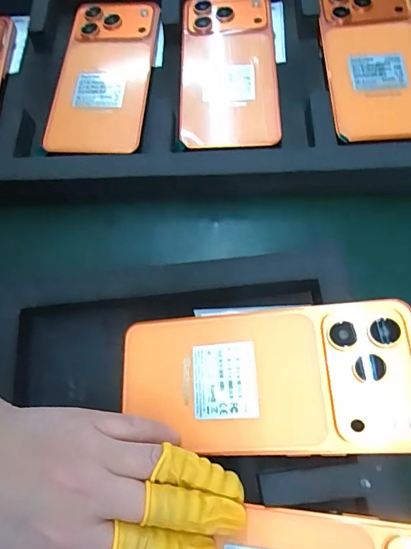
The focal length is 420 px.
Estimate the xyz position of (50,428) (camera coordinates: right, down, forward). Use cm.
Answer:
(-7.6, 7.5, 20.1)

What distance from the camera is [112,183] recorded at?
29.4 cm

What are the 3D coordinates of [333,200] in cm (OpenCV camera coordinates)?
(9.5, -5.5, 31.3)

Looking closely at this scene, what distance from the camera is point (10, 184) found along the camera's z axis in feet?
0.979

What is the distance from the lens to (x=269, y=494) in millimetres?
212

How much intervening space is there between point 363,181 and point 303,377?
14.9 centimetres

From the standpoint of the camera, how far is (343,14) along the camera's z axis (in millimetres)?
355

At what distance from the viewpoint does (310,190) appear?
0.303 m

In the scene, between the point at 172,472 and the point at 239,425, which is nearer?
the point at 172,472

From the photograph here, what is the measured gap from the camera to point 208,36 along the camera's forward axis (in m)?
0.351

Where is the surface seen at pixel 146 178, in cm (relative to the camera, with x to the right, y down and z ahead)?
(-4.2, -6.8, 29.2)

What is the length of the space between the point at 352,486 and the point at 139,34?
0.369 m

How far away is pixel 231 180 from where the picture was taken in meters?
0.292

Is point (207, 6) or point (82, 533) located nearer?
point (82, 533)

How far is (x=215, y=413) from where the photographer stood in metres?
0.229

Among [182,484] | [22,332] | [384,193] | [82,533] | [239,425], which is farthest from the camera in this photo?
[384,193]

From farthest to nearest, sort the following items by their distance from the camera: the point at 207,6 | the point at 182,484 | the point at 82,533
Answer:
the point at 207,6
the point at 182,484
the point at 82,533

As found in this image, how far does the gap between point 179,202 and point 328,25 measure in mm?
197

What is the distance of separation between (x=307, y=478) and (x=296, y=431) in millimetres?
22

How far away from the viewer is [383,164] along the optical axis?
28.2 cm

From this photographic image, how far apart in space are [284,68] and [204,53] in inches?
2.68

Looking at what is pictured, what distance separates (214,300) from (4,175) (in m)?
0.178

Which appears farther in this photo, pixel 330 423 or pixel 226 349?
pixel 226 349
